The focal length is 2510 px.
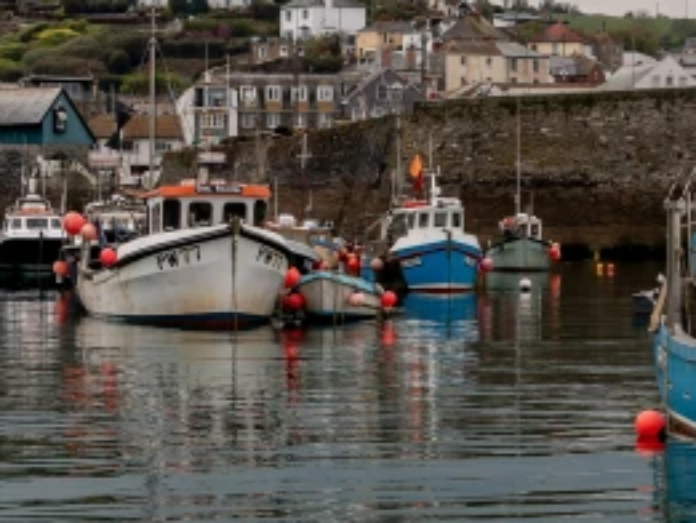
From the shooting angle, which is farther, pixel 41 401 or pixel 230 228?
pixel 230 228

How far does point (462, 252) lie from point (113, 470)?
32.5m

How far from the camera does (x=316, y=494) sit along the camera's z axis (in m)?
19.4

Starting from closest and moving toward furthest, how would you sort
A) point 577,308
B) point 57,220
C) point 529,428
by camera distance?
point 529,428
point 577,308
point 57,220

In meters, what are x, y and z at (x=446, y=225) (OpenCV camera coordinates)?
(2.23, -0.81, 56.72)

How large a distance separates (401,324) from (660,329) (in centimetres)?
1808

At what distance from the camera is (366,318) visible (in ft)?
142

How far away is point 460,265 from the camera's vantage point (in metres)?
53.4

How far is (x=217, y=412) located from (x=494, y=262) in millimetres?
35554

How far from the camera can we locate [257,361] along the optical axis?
3368 cm

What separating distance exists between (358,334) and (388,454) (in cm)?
1731

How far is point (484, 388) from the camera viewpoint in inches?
1134

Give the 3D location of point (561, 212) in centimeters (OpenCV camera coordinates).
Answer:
(638, -148, 7506)

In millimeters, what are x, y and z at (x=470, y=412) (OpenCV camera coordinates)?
(1258, 1547, 25782)

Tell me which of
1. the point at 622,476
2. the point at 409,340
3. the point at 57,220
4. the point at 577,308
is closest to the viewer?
the point at 622,476

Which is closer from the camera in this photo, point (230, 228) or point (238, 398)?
point (238, 398)

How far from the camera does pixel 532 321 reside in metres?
42.4

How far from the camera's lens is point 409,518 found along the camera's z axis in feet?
58.4

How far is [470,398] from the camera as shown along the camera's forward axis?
2739 centimetres

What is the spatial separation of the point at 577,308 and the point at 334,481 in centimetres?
2678

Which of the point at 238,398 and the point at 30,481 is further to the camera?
the point at 238,398

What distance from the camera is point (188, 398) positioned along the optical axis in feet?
92.2

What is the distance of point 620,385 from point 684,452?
725 cm
